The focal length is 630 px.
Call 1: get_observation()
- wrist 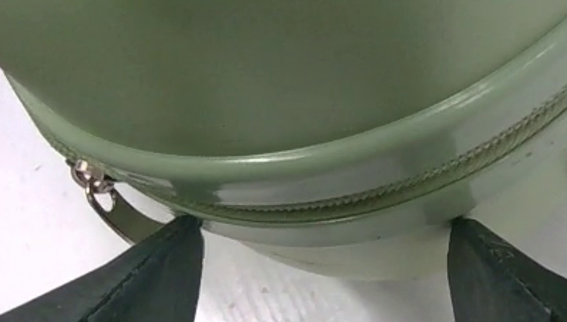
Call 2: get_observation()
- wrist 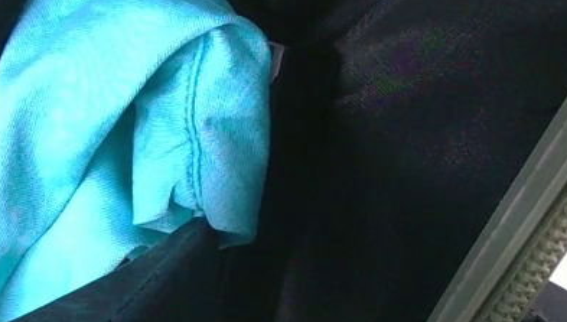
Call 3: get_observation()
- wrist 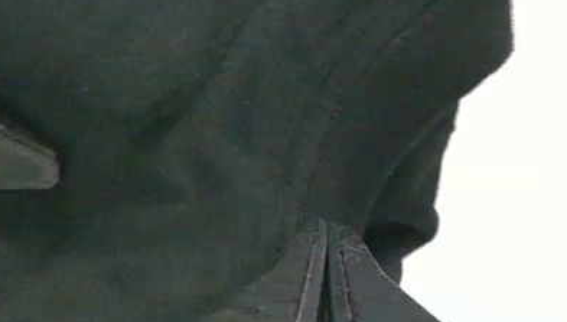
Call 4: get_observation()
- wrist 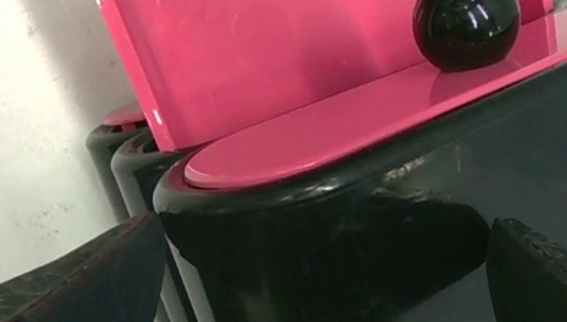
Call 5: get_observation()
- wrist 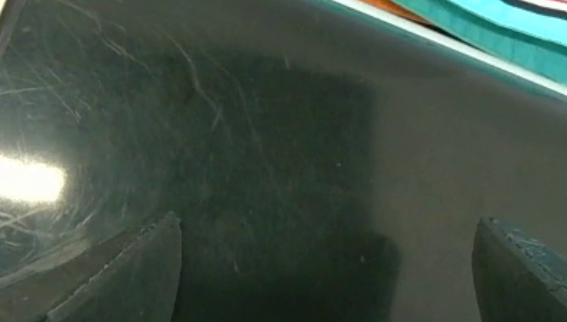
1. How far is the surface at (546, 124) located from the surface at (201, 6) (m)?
approximately 0.111 m
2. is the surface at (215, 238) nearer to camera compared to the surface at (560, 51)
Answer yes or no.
yes
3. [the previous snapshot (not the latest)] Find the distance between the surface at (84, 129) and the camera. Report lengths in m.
approximately 0.287 m
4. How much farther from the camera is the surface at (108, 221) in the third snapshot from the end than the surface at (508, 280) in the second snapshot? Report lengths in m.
0.114 m
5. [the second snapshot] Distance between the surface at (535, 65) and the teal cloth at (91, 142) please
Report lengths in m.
approximately 0.089 m
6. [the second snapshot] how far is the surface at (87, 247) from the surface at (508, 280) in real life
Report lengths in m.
approximately 0.092 m
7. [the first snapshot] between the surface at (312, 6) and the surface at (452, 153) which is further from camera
the surface at (452, 153)
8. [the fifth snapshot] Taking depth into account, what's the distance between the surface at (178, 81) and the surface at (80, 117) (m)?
approximately 0.025 m
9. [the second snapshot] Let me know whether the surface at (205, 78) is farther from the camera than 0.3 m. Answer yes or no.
no
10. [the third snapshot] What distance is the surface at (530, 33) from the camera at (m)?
approximately 0.213 m
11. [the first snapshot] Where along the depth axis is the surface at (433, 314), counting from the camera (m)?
approximately 0.223 m
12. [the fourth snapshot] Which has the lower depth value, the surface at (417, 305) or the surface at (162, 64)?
the surface at (417, 305)
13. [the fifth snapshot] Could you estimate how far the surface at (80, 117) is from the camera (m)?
approximately 0.155 m
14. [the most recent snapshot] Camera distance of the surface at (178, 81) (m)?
approximately 0.163 m
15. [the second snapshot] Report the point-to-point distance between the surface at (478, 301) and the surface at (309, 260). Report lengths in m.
approximately 0.057 m
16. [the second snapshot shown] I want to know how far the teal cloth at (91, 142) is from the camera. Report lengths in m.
approximately 0.134 m
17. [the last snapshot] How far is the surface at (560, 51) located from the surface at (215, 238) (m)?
approximately 0.212 m
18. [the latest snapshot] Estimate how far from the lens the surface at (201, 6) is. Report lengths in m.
approximately 0.167 m
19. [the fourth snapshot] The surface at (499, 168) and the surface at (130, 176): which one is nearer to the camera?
the surface at (499, 168)
